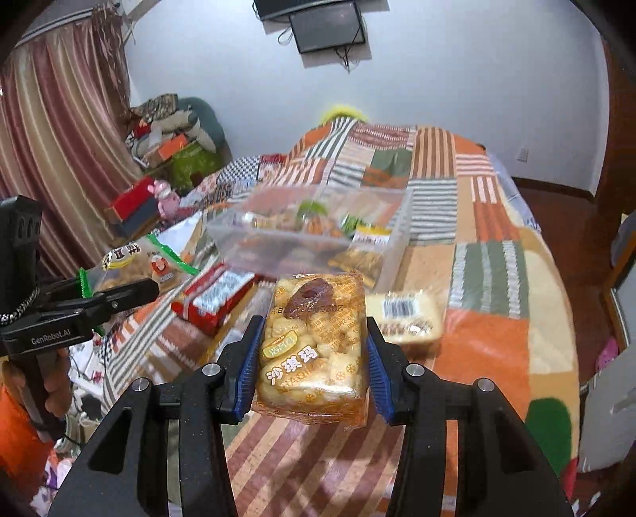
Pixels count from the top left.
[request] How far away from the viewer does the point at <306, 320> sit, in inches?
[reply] The depth is 4.3in.
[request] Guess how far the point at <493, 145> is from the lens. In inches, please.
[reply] 45.3in from the camera.
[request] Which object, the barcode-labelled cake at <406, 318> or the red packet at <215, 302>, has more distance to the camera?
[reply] The red packet, it's more distant.
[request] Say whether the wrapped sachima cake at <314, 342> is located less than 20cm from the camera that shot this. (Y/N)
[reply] Y
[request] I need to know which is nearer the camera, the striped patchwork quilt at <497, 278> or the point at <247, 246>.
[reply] The striped patchwork quilt at <497, 278>, I think.
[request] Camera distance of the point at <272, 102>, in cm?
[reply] Maybe 137.3cm.
